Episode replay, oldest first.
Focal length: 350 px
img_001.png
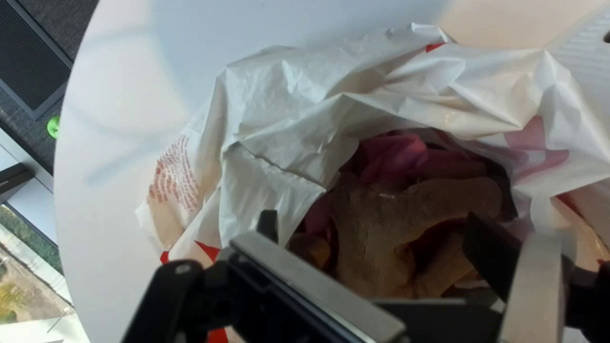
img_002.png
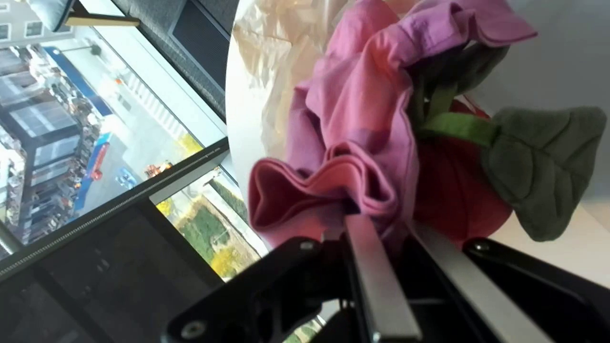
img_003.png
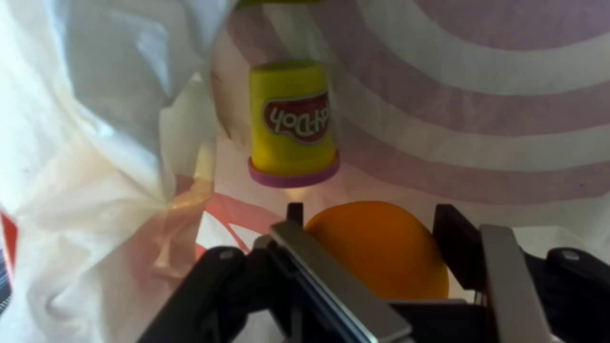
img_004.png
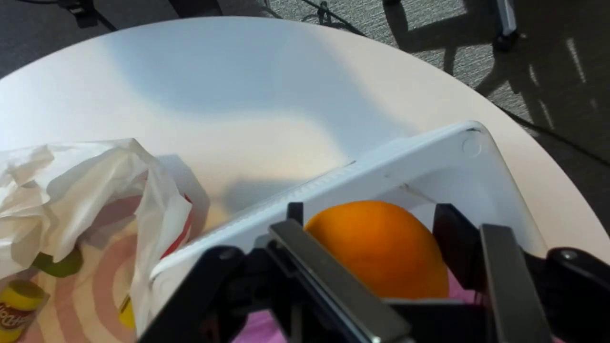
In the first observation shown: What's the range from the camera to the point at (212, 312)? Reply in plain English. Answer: Its depth is about 10.9cm.
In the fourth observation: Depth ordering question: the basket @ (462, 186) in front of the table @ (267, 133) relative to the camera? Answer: yes
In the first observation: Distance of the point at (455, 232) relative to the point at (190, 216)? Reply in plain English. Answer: Close to 22.5cm.
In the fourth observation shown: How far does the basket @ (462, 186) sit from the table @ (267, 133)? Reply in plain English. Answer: Straight line: 22.9cm.
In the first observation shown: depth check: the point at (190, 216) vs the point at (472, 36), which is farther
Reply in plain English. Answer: My answer is the point at (190, 216).
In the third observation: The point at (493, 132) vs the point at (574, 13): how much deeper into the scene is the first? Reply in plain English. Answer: That's about 3.7cm.
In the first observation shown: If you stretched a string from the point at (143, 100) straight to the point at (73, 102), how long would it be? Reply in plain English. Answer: About 6.3cm apart.
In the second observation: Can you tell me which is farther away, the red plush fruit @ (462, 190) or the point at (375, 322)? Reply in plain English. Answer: The farther one is the red plush fruit @ (462, 190).
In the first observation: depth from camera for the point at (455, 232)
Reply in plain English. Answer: Looks like 23.0cm.
